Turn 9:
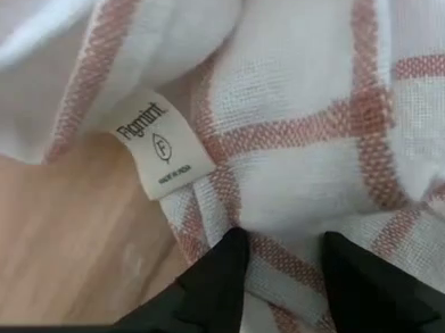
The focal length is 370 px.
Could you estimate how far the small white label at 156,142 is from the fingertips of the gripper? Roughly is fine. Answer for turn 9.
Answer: 5 centimeters
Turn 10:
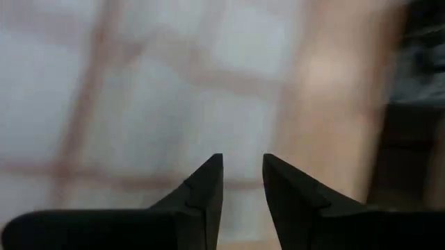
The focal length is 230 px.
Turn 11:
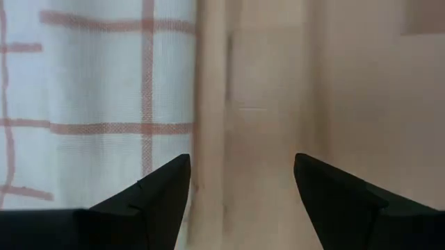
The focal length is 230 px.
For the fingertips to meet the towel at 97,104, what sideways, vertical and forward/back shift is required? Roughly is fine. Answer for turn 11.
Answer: left: 9 centimeters / up: 2 centimeters / forward: 4 centimeters
